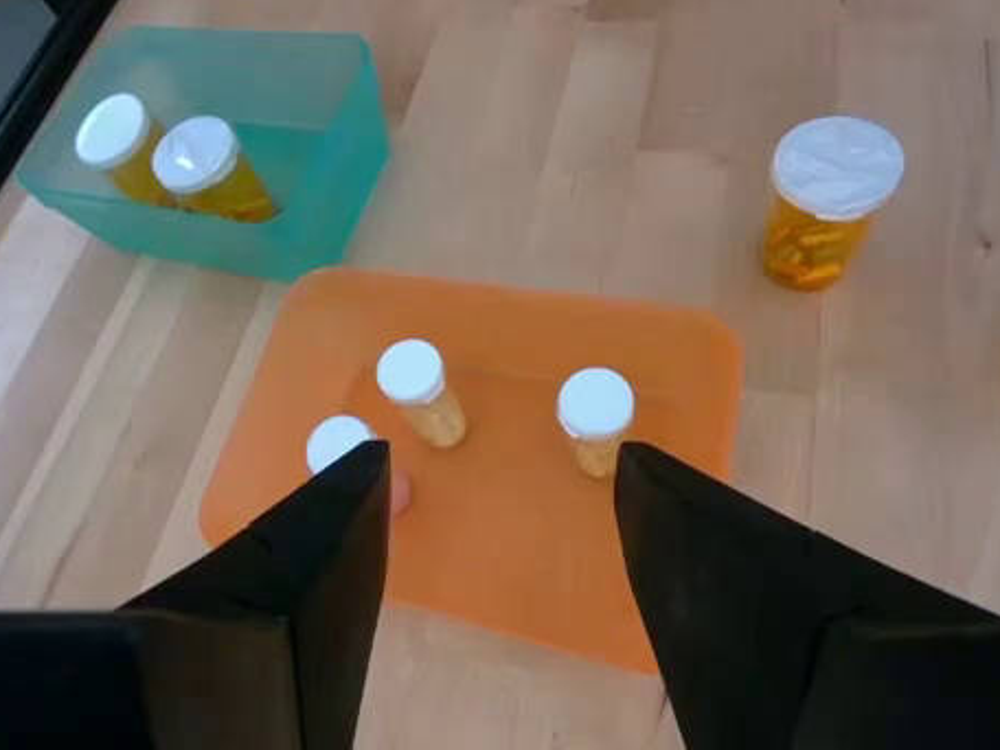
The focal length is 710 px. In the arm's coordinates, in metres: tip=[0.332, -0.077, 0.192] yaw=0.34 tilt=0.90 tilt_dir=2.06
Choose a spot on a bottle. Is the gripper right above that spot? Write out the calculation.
Bottle: pixel (836, 165)
Going straight down, the gripper lands at: (561, 669)
Offset right in the image ≈ 0.126 m
Offset up in the image ≈ 0.168 m
Image right, in the arm's axes = (cos(yaw), sin(yaw)) = (cos(0.34), sin(0.34)) = (0.943, 0.333)
Image up, in the arm's axes = (-sin(yaw), cos(yaw)) = (-0.333, 0.943)
Move = offset right × image right + offset up × image up = 0.126 × (0.943, 0.333) + 0.168 × (-0.333, 0.943) = (0.063, 0.200) m
New position = tip + move = (0.332, -0.077) + (0.063, 0.200) = (0.395, 0.123) m
Length of the move = √(0.063² + 0.200²) = 0.210 m
Lined up (within 0.02 m)? 0.210 ≥ 0.02, so no
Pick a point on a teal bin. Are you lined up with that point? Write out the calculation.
Teal bin: pixel (286, 82)
Going straight down, the gripper lands at: (561, 669)
Offset right in the image ≈ -0.130 m
Offset up in the image ≈ 0.321 m
Image right, in the arm's axes = (cos(yaw), sin(yaw)) = (cos(0.34), sin(0.34)) = (0.943, 0.333)
Image up, in the arm's axes = (-sin(yaw), cos(yaw)) = (-0.333, 0.943)
Move = offset right × image right + offset up × image up = -0.130 × (0.943, 0.333) + 0.321 × (-0.333, 0.943) = (-0.229, 0.259) m
New position = tip + move = (0.332, -0.077) + (-0.229, 0.259) = (0.103, 0.182) m
Length of the move = √((-0.229)² + 0.259²) = 0.346 m
Lined up (within 0.02 m)? 0.346 ≥ 0.02, so no
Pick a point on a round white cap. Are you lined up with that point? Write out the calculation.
Round white cap: pixel (115, 126)
Going straight down, the gripper lands at: (561, 669)
Offset right in the image ≈ -0.213 m
Offset up in the image ≈ 0.271 m
Image right, in the arm's axes = (cos(yaw), sin(yaw)) = (cos(0.34), sin(0.34)) = (0.943, 0.333)
Image up, in the arm's axes = (-sin(yaw), cos(yaw)) = (-0.333, 0.943)
Move = offset right × image right + offset up × image up = -0.213 × (0.943, 0.333) + 0.271 × (-0.333, 0.943) = (-0.291, 0.185) m
New position = tip + move = (0.332, -0.077) + (-0.291, 0.185) = (0.041, 0.108) m
Length of the move = √((-0.291)² + 0.185²) = 0.345 m
Lined up (within 0.02 m)? 0.345 ≥ 0.02, so no
